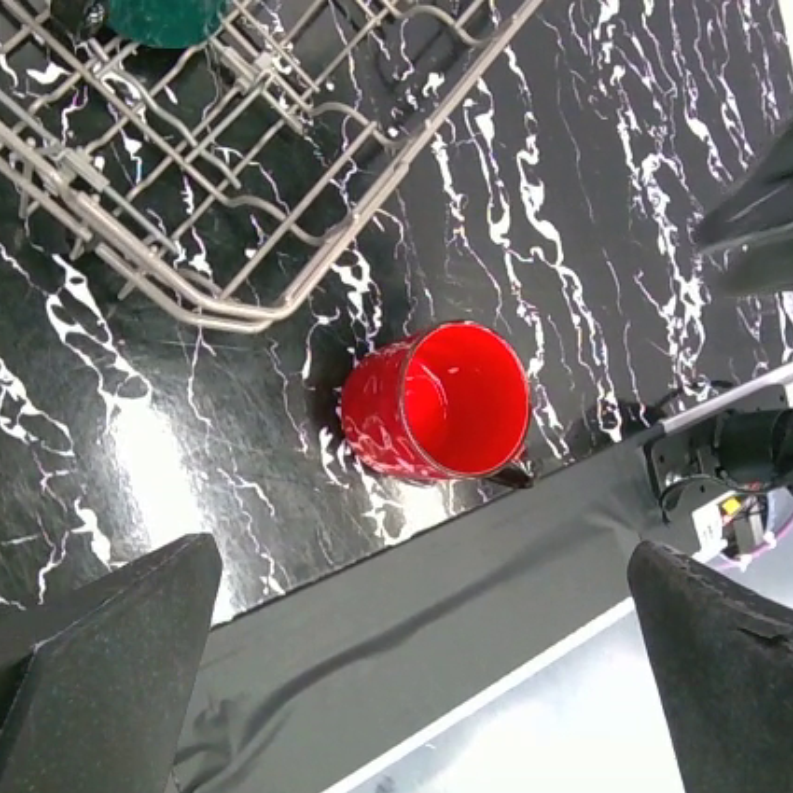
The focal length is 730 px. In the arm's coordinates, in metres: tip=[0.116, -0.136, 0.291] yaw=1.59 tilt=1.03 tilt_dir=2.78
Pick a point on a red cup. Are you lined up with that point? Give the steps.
Red cup: at (437, 405)
Where the gripper would land if lowered straight down: (144, 510)
Error right in the picture: about 0.179 m
Error up in the picture: about 0.070 m
Picture right, in the arm's axes = (cos(yaw), sin(yaw)) = (cos(1.59), sin(1.59)) = (-0.019, 1.000)
Picture up, in the arm's axes = (-sin(yaw), cos(yaw)) = (-1.000, -0.019)
Move = error right * picture right + error up * picture up = 0.179 * (-0.019, 1.000) + 0.070 * (-1.000, -0.019) = (-0.073, 0.178) m
New position = tip + move = (0.116, -0.136) + (-0.073, 0.178) = (0.043, 0.042) m
Length of the move = sqrt((-0.073)^2 + 0.178^2) = 0.192 m
Lined up (within 0.02 m)? 0.192 >= 0.02, so no
